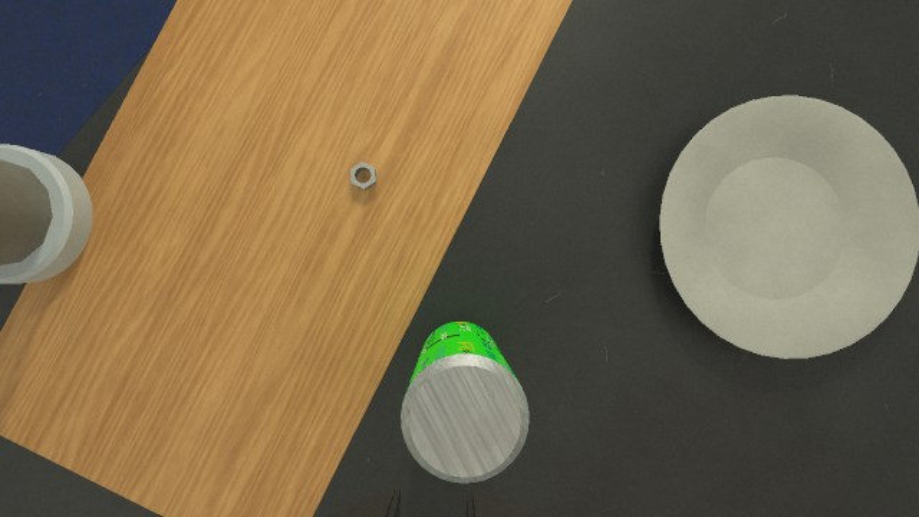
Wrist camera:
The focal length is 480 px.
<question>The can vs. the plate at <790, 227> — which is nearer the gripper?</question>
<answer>the can</answer>
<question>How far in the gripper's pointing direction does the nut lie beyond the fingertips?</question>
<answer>190mm</answer>
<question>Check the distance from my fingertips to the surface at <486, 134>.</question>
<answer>254mm</answer>
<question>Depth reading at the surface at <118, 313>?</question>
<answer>323mm</answer>
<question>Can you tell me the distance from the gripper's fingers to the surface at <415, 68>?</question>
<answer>284mm</answer>
